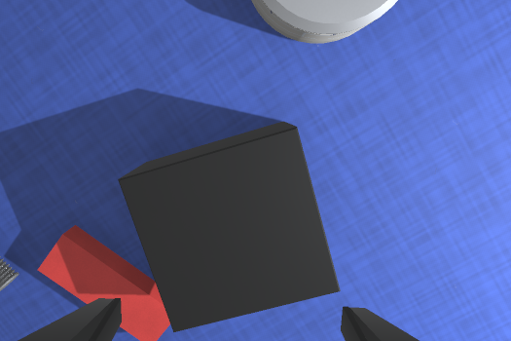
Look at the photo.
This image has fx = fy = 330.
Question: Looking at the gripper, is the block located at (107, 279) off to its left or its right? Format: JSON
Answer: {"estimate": "left"}

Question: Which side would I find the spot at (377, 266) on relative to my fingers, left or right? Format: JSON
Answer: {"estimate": "right"}

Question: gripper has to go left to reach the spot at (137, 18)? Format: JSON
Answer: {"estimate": true}

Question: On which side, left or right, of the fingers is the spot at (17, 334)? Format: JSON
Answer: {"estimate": "left"}

